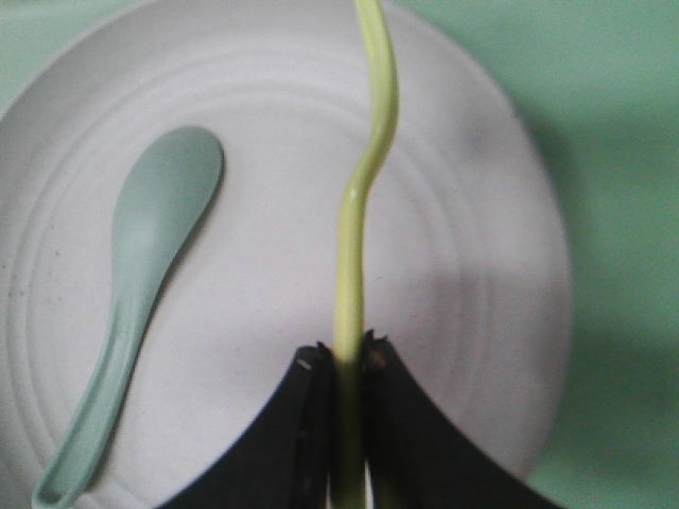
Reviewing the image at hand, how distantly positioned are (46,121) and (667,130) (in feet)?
0.76

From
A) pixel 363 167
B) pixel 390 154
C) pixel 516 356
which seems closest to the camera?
pixel 363 167

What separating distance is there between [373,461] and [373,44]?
0.10 metres

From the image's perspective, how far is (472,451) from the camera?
0.239 feet

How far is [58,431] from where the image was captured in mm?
206

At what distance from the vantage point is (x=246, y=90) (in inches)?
8.11

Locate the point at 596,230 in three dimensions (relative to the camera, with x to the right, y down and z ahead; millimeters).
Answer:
(91, -4, 185)

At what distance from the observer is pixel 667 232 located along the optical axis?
0.18m

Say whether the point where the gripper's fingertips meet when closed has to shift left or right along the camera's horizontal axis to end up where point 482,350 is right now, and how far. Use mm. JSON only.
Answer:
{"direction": "right", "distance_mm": 46}

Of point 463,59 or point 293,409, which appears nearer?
point 293,409

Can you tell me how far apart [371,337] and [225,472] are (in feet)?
0.18

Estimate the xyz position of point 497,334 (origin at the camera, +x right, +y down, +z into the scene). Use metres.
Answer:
(0.053, 0.030, 0.173)

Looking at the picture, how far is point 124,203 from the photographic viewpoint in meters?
0.20

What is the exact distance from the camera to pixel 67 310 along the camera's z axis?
21.1cm

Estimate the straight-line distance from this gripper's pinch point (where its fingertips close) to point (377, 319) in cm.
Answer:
7.7

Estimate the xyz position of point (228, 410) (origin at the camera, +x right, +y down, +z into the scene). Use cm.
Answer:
(-4.0, 6.3, 19.6)

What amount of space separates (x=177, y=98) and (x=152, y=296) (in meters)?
0.08

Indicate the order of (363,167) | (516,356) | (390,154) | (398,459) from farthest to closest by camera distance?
(390,154) > (516,356) > (363,167) > (398,459)

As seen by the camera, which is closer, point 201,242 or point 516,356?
point 516,356

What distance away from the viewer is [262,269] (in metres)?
0.20

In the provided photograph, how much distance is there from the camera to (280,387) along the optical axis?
9.3 centimetres

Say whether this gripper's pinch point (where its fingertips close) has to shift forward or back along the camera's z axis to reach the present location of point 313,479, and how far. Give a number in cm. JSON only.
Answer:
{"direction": "back", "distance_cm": 4.1}

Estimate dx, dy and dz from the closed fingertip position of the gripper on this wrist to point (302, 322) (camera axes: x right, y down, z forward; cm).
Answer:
(-1.5, -0.2, 7.9)

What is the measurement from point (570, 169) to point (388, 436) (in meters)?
0.14

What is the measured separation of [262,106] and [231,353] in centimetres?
9.7

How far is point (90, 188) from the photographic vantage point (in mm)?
214

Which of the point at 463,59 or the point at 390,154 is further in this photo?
the point at 390,154
